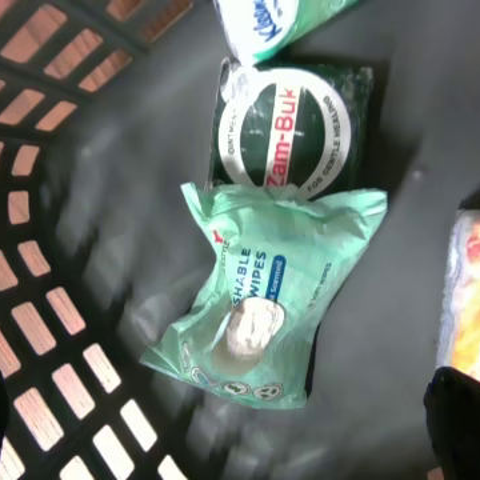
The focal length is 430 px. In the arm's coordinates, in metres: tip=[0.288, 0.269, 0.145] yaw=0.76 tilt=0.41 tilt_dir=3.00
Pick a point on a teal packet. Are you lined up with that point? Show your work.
Teal packet: pixel (287, 242)
Going straight down, the gripper lands at: (259, 305)
Gap right in the picture ≈ 0.009 m
Gap up in the picture ≈ 0.025 m
Picture right, in the arm's axes = (cos(yaw), sin(yaw)) = (cos(0.76), sin(0.76)) = (0.725, 0.689)
Picture up, in the arm's axes = (-sin(yaw), cos(yaw)) = (-0.689, 0.725)
Move = gap right * picture right + gap up * picture up = 0.009 * (0.725, 0.689) + 0.025 * (-0.689, 0.725) = (-0.011, 0.024) m
New position = tip + move = (0.288, 0.269) + (-0.011, 0.024) = (0.277, 0.293) m
Length of the move = sqrt((-0.011)^2 + 0.024^2) = 0.026 m
Lined up (within 0.02 m)? 0.026 >= 0.02, so no
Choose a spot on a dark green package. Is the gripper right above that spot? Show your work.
Dark green package: pixel (291, 107)
Going straight down, the gripper lands at: (259, 305)
Gap right in the picture ≈ 0.007 m
Gap up in the picture ≈ 0.077 m
Picture right, in the arm's axes = (cos(yaw), sin(yaw)) = (cos(0.76), sin(0.76)) = (0.725, 0.689)
Picture up, in the arm's axes = (-sin(yaw), cos(yaw)) = (-0.689, 0.725)
Move = gap right * picture right + gap up * picture up = 0.007 * (0.725, 0.689) + 0.077 * (-0.689, 0.725) = (-0.048, 0.061) m
New position = tip + move = (0.288, 0.269) + (-0.048, 0.061) = (0.240, 0.330) m
Length of the move = sqrt((-0.048)^2 + 0.061^2) = 0.078 m
Lined up (within 0.02 m)? 0.078 >= 0.02, so no
